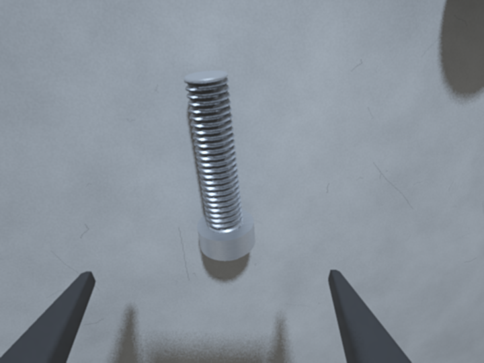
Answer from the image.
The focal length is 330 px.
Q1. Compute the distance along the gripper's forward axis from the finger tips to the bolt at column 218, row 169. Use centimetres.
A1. about 3.6 cm

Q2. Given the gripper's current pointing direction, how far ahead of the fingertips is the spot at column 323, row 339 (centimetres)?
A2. about 4.3 cm

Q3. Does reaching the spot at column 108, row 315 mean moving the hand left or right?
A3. left

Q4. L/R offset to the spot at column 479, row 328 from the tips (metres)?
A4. 0.200 m to the right

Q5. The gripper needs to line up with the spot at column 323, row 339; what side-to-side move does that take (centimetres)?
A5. 6.4 cm to the right

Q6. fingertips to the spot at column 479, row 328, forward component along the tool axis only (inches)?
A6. about 2.7 in

